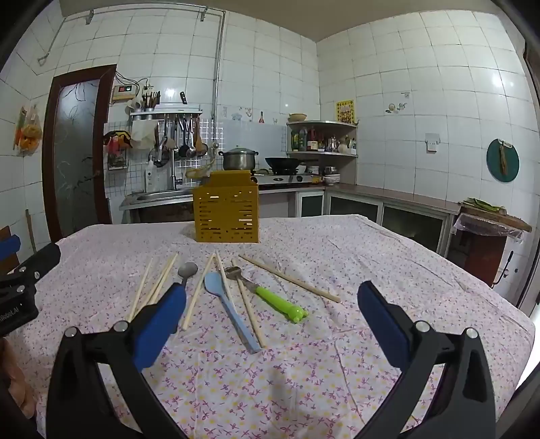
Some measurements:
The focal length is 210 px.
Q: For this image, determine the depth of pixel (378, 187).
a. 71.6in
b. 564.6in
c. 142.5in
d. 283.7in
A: a
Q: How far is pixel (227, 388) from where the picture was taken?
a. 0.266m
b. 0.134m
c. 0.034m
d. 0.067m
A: b
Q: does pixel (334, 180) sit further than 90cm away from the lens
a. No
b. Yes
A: b
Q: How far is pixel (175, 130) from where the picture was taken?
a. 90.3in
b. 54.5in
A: b
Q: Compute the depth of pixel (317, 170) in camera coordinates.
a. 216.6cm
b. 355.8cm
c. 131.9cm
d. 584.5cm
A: a
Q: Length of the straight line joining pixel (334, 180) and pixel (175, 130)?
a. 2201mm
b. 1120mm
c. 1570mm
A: c
